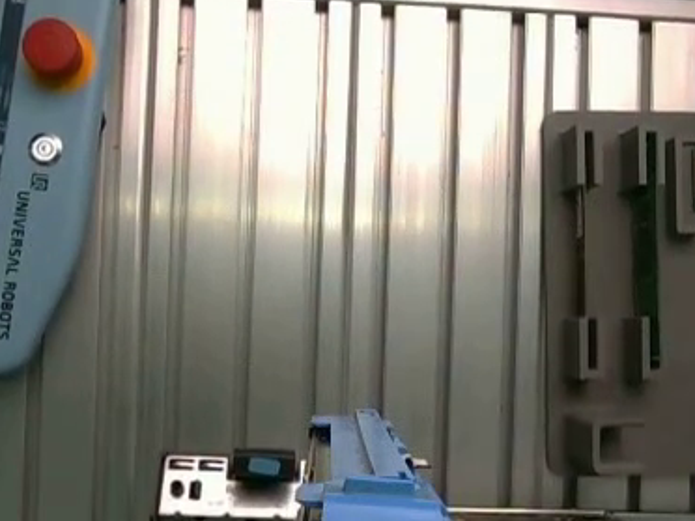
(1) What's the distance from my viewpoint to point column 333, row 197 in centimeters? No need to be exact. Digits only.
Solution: 44
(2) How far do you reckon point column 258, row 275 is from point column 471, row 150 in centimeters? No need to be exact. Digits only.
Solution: 15
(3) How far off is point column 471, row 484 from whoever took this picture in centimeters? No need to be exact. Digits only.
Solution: 43
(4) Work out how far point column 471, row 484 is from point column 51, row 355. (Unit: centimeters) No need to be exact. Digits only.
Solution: 26
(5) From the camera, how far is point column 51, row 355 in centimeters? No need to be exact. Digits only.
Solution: 42
